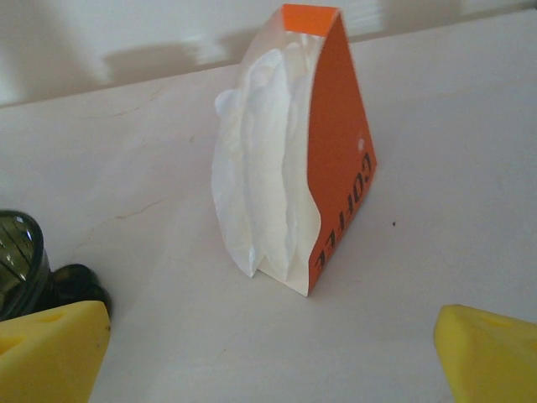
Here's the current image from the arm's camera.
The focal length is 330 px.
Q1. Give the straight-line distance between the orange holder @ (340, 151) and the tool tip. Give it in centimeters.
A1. 13.2 centimeters

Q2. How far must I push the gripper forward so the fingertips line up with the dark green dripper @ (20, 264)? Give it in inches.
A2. 4.0 inches

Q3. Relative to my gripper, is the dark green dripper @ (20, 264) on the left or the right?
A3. left

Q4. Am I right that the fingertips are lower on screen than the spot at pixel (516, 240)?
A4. yes

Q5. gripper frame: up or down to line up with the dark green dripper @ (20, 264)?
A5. down

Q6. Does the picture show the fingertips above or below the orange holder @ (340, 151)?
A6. below

